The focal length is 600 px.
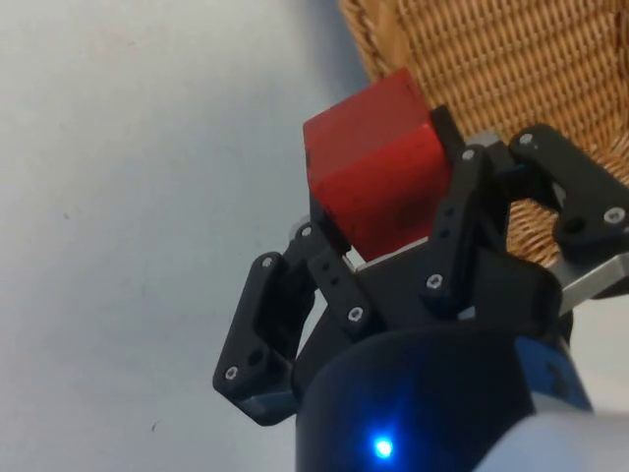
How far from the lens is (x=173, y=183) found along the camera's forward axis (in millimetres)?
418

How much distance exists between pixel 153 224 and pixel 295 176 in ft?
0.36

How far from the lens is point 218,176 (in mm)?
420

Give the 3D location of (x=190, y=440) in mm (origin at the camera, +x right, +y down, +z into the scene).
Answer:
(-126, 192, 598)

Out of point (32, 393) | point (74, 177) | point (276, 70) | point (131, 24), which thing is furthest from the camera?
point (32, 393)

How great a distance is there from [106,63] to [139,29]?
0.096ft

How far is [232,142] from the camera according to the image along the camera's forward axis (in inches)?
15.93

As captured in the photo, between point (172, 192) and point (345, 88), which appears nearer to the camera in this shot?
point (345, 88)

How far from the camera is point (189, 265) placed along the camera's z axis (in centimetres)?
46.4

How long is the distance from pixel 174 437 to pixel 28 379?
0.15 metres

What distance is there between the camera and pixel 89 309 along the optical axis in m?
0.48

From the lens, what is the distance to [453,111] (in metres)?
0.40

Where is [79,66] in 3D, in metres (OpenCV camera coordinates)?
(-0.142, -0.108, 0.361)

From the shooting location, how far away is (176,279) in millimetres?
471

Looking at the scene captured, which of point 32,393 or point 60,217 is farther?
point 32,393

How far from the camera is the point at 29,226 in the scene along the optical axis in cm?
42.4

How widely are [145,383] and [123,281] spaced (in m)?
0.12
